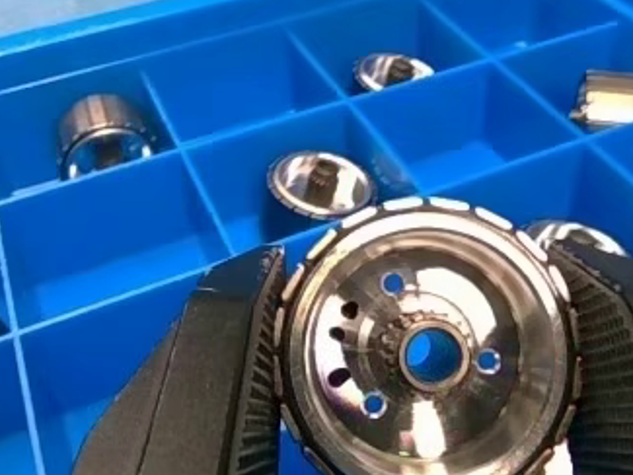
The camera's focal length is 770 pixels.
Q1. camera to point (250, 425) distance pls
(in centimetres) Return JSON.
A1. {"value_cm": 7.1}

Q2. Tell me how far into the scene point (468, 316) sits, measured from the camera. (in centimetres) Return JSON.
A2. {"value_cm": 8.9}

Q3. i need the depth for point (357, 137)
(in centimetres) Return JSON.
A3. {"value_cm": 23.5}

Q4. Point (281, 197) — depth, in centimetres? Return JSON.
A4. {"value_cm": 22.5}

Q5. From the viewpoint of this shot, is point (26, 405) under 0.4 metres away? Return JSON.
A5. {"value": true}

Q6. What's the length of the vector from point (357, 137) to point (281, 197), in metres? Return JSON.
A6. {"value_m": 0.031}

